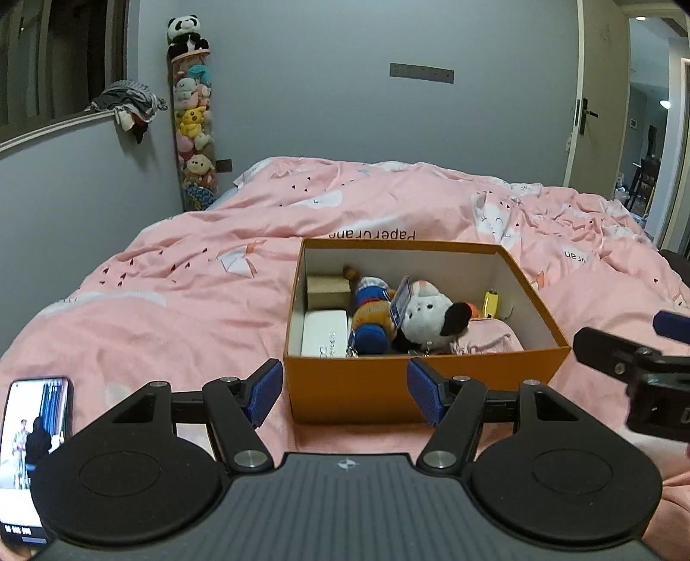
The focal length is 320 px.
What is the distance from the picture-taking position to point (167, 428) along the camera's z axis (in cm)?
6.6

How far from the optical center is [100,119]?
3.410 ft

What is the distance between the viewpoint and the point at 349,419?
324 mm

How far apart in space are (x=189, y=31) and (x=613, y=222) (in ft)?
8.038

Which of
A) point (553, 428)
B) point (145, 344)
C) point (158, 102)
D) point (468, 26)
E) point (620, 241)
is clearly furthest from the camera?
point (468, 26)

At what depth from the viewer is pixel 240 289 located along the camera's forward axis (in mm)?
437

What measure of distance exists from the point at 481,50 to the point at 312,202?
72.99 inches

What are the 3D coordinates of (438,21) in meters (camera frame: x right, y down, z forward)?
(0.600, -1.725, 1.482)

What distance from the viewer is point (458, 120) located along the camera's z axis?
184.4 centimetres

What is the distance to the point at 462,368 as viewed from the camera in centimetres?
28.1

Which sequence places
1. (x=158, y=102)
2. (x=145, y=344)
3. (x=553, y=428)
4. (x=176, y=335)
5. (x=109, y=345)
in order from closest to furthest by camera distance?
(x=553, y=428) → (x=109, y=345) → (x=145, y=344) → (x=176, y=335) → (x=158, y=102)

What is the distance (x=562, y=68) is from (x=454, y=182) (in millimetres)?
1966

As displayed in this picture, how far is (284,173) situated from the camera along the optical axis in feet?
3.289

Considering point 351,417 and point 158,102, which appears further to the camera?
point 158,102

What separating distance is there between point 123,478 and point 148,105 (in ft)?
5.912

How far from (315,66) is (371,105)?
458mm

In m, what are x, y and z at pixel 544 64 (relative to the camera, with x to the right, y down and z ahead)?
(1.386, -1.563, 1.509)

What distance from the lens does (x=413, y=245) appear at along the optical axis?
0.442m

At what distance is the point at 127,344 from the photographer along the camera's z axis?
269mm

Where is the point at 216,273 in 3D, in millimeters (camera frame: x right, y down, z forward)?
(-200, -22, 470)

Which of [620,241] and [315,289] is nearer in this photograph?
[315,289]

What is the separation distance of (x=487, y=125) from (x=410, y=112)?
21.21 inches

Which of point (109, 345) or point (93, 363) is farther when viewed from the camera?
point (109, 345)
